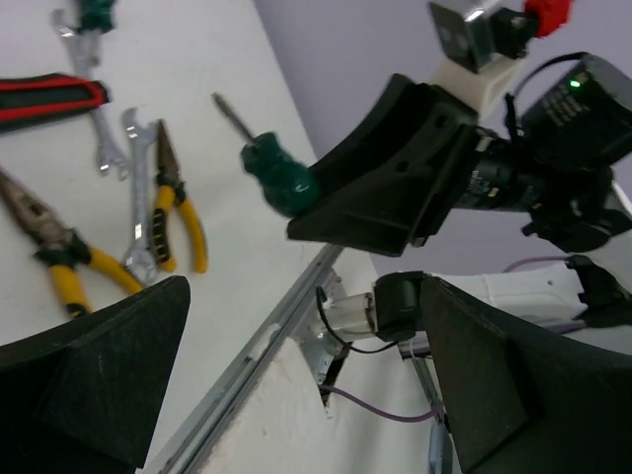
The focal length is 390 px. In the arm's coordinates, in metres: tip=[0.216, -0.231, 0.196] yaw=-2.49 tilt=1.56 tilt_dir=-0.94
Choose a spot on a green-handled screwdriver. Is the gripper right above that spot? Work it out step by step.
Green-handled screwdriver: at (288, 183)
Spot straight below the gripper: (19, 372)
Gap right in the picture ≈ 0.014 m
Gap up in the picture ≈ 0.081 m
Picture right, in the arm's axes = (cos(yaw), sin(yaw)) = (cos(-2.49), sin(-2.49)) = (-0.795, -0.606)
Picture up, in the arm's axes = (-sin(yaw), cos(yaw)) = (0.606, -0.795)
Move = gap right × picture right + gap up × picture up = 0.014 × (-0.795, -0.606) + 0.081 × (0.606, -0.795) = (0.038, -0.073) m
New position = tip + move = (0.216, -0.231) + (0.038, -0.073) = (0.254, -0.304) m
Distance to move = √(0.038² + (-0.073)²) = 0.082 m
Lined up (within 0.02 m)? 0.082 ≥ 0.02, so no
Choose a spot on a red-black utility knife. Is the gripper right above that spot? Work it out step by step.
Red-black utility knife: at (32, 101)
Spot straight below the gripper: (19, 372)
Gap right in the picture ≈ -0.079 m (as if seen from straight overhead; perspective puts the point's pixel right of the landing spot)
Gap up in the picture ≈ 0.162 m
Picture right, in the arm's axes = (cos(yaw), sin(yaw)) = (cos(-2.49), sin(-2.49)) = (-0.795, -0.606)
Picture up, in the arm's axes = (-sin(yaw), cos(yaw)) = (0.606, -0.795)
Move = gap right × picture right + gap up × picture up = -0.079 × (-0.795, -0.606) + 0.162 × (0.606, -0.795) = (0.161, -0.081) m
New position = tip + move = (0.216, -0.231) + (0.161, -0.081) = (0.377, -0.312) m
Distance to move = √(0.161² + (-0.081)²) = 0.180 m
Lined up (within 0.02 m)? 0.180 ≥ 0.02, so no
